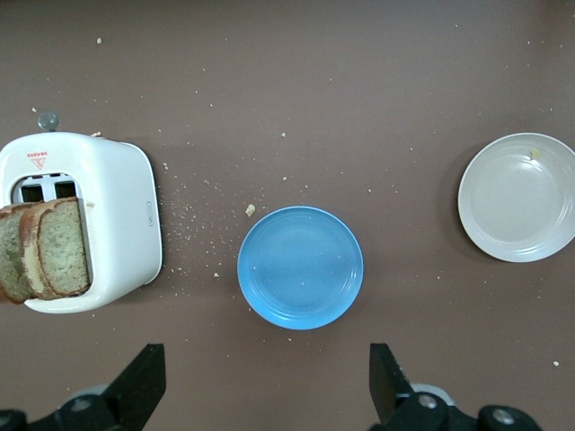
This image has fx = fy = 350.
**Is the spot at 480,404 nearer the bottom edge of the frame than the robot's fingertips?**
yes

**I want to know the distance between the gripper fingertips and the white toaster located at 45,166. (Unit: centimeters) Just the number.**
39.0

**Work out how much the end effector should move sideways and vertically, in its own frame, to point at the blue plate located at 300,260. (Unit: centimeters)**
right 2.6, then down 4.0

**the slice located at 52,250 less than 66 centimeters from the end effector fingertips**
yes

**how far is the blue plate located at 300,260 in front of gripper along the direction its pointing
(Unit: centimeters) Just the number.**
39.7

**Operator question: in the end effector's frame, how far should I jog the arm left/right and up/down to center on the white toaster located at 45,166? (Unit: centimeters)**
left 27.9, then up 10.3

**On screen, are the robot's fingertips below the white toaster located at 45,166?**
yes

